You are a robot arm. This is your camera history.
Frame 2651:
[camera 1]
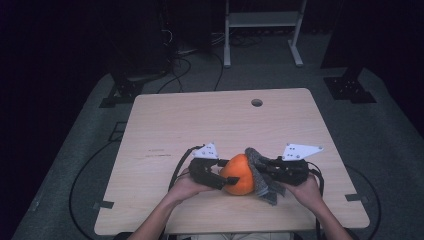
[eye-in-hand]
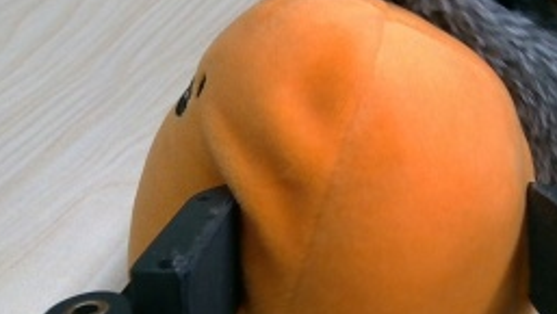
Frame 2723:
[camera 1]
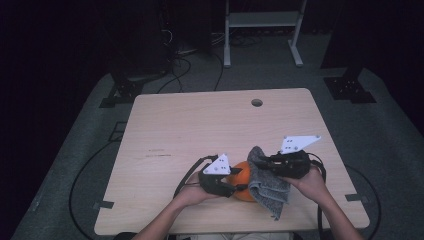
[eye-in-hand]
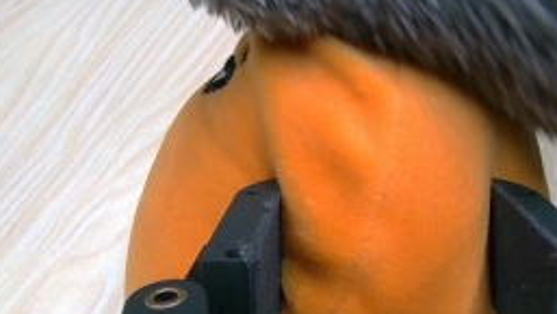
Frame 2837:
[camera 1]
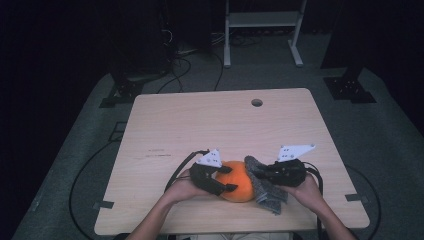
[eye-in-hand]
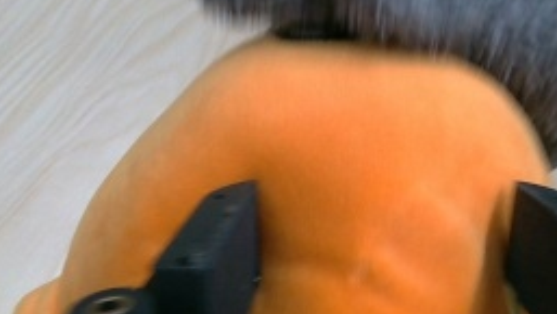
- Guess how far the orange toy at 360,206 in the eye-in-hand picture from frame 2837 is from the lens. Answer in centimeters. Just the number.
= 9.0
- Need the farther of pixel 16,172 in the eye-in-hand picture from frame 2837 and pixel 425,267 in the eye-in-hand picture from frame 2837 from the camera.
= pixel 16,172 in the eye-in-hand picture from frame 2837
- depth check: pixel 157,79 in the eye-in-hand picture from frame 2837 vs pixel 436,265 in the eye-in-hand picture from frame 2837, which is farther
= pixel 157,79 in the eye-in-hand picture from frame 2837
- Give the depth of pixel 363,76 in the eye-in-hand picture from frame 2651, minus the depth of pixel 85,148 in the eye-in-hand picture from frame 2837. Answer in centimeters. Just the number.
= -14.2
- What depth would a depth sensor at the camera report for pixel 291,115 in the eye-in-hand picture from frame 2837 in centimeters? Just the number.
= 10.7
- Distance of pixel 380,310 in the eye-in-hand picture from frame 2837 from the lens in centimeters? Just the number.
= 8.5
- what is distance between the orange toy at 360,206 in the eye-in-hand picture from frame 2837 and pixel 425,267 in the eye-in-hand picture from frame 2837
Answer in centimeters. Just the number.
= 1.7
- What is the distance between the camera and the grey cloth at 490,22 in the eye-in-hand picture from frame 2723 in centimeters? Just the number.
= 8.0
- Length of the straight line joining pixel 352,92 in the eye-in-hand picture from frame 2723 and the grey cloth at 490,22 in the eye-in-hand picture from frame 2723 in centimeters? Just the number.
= 2.7
